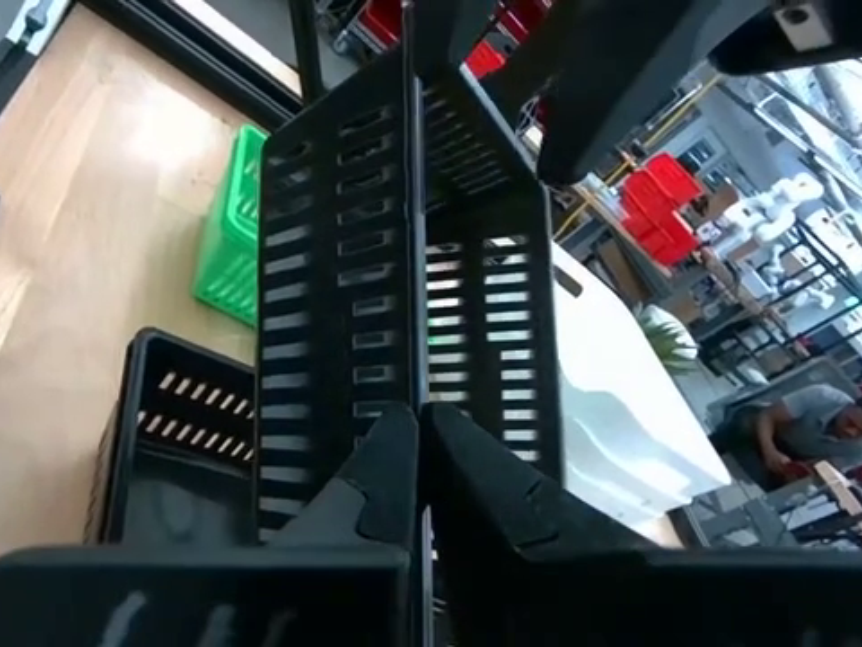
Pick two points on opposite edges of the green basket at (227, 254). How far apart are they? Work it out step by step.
Actual size ≈ 9.3 cm
Edge pixels: (224, 312), (232, 148)
Apparent size = √((232 - 224)² + (312 - 148)²) = 164 px
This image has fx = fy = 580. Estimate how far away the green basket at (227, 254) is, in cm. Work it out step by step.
Distance = focal length × actual size / apparent size = 580 × 9.3 / 164 = 32.9 cm
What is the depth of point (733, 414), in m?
2.88
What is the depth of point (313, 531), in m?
0.06
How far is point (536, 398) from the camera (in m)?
0.19
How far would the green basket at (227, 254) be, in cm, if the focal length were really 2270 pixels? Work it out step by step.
Distance = focal length × actual size / apparent size = 2270 × 9.3 / 164 = 128.7 cm
